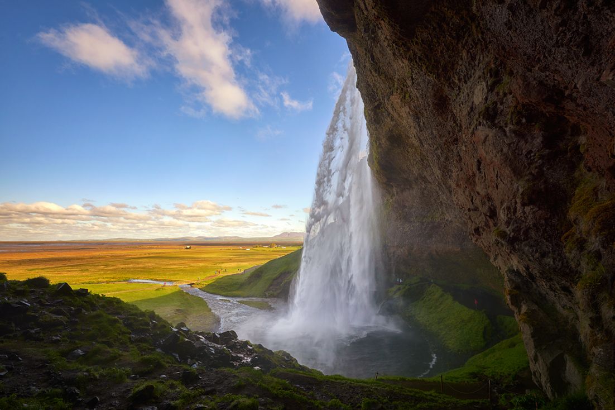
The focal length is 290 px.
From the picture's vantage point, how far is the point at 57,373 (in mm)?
12344

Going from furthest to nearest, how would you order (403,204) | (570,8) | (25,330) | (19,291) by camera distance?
(403,204)
(19,291)
(25,330)
(570,8)

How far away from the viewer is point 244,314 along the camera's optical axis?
40.7 m

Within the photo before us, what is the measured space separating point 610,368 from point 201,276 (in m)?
77.2

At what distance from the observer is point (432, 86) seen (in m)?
15.8

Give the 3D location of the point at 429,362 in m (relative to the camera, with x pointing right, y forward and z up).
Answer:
(10.07, 23.58, -12.96)

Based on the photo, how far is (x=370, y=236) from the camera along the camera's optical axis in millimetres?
41812

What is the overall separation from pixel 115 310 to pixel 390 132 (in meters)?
25.5

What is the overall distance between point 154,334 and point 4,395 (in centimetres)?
904

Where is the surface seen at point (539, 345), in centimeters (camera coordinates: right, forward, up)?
(1107, 1366, -669)

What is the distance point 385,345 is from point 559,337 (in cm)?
1638

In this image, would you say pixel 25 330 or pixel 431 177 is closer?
pixel 25 330

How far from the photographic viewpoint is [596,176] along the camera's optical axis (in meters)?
10.5

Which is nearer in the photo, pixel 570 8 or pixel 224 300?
pixel 570 8

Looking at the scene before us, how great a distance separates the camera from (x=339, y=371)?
21984 mm

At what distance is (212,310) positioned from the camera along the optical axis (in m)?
41.4

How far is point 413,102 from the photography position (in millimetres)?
17859

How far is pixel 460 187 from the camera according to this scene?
18.7 meters

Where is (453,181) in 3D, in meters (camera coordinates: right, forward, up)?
(9.74, 19.08, 1.58)

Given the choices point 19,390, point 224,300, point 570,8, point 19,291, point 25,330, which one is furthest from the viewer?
point 224,300

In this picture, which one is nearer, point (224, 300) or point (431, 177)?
point (431, 177)

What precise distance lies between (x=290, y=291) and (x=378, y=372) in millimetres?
27922

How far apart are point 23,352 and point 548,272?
24.5m
